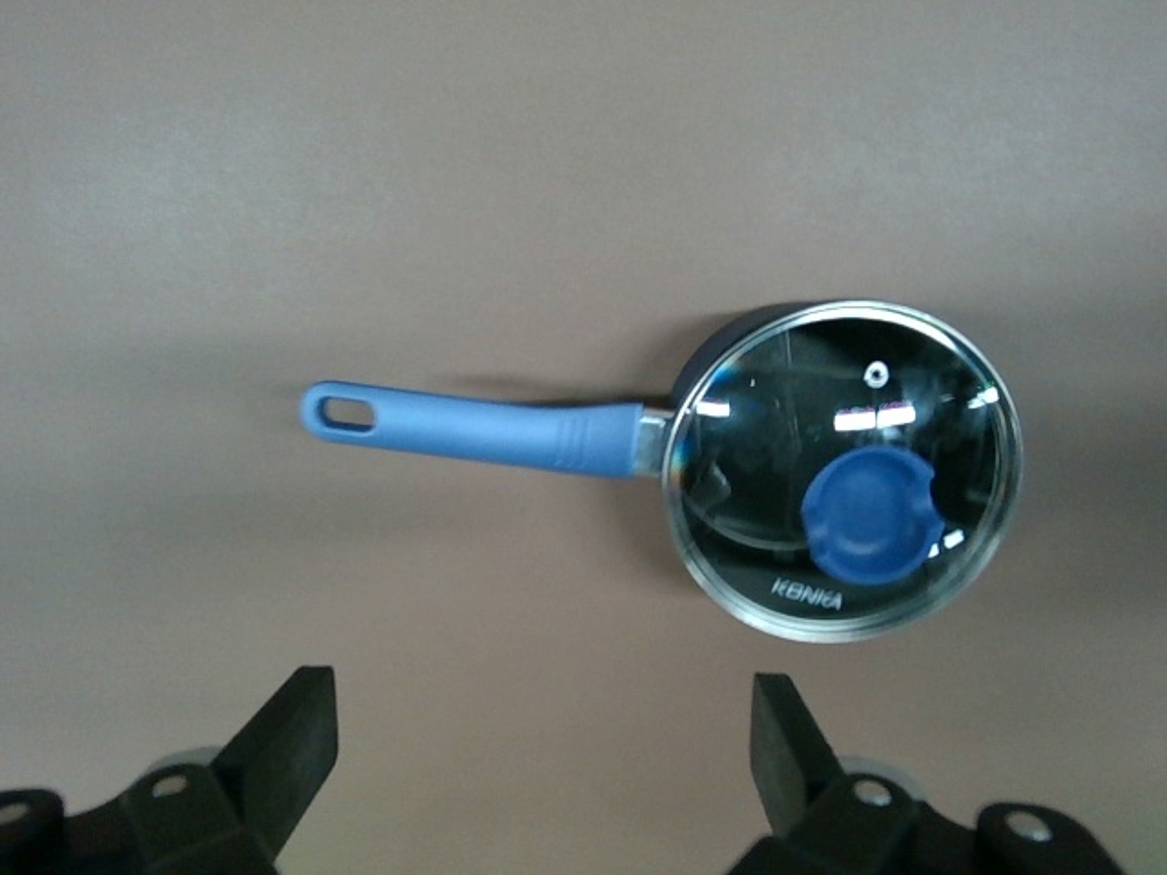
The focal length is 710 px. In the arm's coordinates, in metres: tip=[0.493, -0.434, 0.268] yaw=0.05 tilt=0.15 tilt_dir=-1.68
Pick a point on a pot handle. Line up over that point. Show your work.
Pot handle: at (553, 438)
Going straight down, the gripper lands at: (582, 445)
Error right in the picture ≈ -0.010 m
Error up in the picture ≈ 0.025 m
Picture right, in the arm's axes = (cos(yaw), sin(yaw)) = (cos(0.05), sin(0.05)) = (0.999, 0.050)
Picture up, in the arm's axes = (-sin(yaw), cos(yaw)) = (-0.050, 0.999)
Move = error right × picture right + error up × picture up = -0.010 × (0.999, 0.050) + 0.025 × (-0.050, 0.999) = (-0.011, 0.024) m
Goal = tip + move = (0.493, -0.434) + (-0.011, 0.024) = (0.482, -0.410) m
Length of the move = √((-0.011)² + 0.024²) = 0.026 m
Lined up before moving (within 0.02 m)? 0.026 ≥ 0.02, so no
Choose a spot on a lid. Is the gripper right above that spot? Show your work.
Lid: at (821, 509)
Going straight down, the gripper lands at: (582, 445)
Error right in the picture ≈ 0.105 m
Error up in the picture ≈ 0.001 m
Picture right, in the arm's axes = (cos(yaw), sin(yaw)) = (cos(0.05), sin(0.05)) = (0.999, 0.050)
Picture up, in the arm's axes = (-sin(yaw), cos(yaw)) = (-0.050, 0.999)
Move = error right × picture right + error up × picture up = 0.105 × (0.999, 0.050) + 0.001 × (-0.050, 0.999) = (0.105, 0.006) m
Goal = tip + move = (0.493, -0.434) + (0.105, 0.006) = (0.598, -0.428) m
Length of the move = √(0.105² + 0.006²) = 0.105 m
Lined up (within 0.02 m)? 0.105 ≥ 0.02, so no
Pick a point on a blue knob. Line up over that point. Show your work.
Blue knob: at (872, 520)
Going straight down, the gripper lands at: (582, 445)
Error right in the picture ≈ 0.129 m
Error up in the picture ≈ -0.005 m
Picture right, in the arm's axes = (cos(yaw), sin(yaw)) = (cos(0.05), sin(0.05)) = (0.999, 0.050)
Picture up, in the arm's axes = (-sin(yaw), cos(yaw)) = (-0.050, 0.999)
Move = error right × picture right + error up × picture up = 0.129 × (0.999, 0.050) + (-0.005) × (-0.050, 0.999) = (0.129, 0.001) m
Goal = tip + move = (0.493, -0.434) + (0.129, 0.001) = (0.622, -0.433) m
Length of the move = √(0.129² + 0.001²) = 0.129 m
Lined up before moving (within 0.02 m)? 0.129 ≥ 0.02, so no
